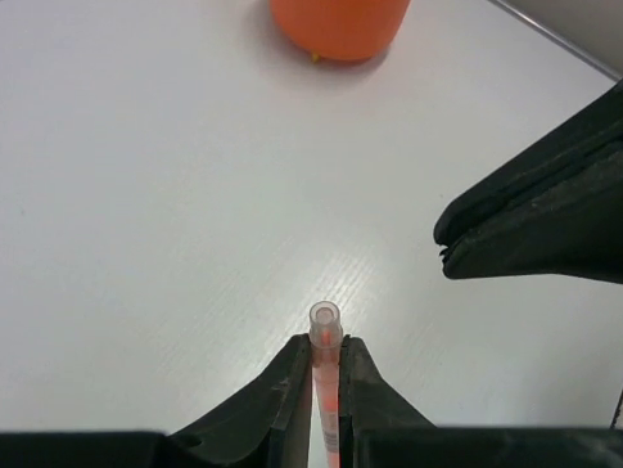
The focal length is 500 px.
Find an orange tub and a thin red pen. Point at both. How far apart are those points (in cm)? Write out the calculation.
Orange tub: pixel (342, 16), depth ~ 47.4 cm
Thin red pen: pixel (324, 322), depth ~ 13.1 cm
Gap across the image ~ 27.0 cm
Depth gap = 47.4 - 13.1 = 34.3 cm
Total distance = sqrt(gap across the image**2 + depth gap**2) = sqrt(27.0**2 + 34.3**2) = 43.7 cm
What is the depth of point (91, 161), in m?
0.430
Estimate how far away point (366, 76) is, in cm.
54.3
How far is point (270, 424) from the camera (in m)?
0.083
